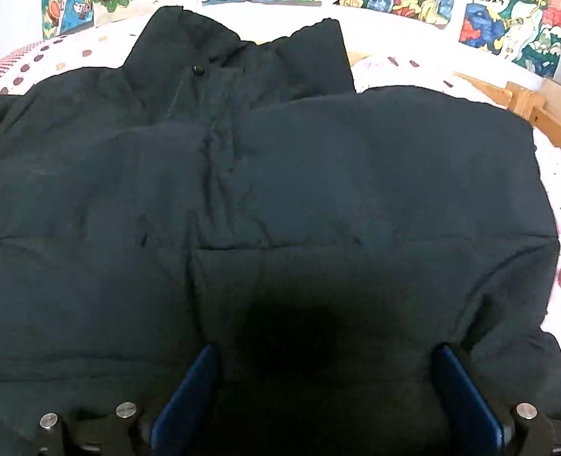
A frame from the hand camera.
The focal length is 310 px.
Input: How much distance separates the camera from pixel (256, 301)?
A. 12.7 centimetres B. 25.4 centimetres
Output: A
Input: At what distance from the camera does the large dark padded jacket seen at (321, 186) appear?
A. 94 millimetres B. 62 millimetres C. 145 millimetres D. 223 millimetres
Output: C
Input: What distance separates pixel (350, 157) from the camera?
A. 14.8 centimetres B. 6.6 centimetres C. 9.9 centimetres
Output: A
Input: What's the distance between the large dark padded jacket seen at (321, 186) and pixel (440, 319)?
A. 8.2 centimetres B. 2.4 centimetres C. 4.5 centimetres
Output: A
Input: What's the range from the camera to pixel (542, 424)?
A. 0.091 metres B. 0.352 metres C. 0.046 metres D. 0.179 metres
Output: C
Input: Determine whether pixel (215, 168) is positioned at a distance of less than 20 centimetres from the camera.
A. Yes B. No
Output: A
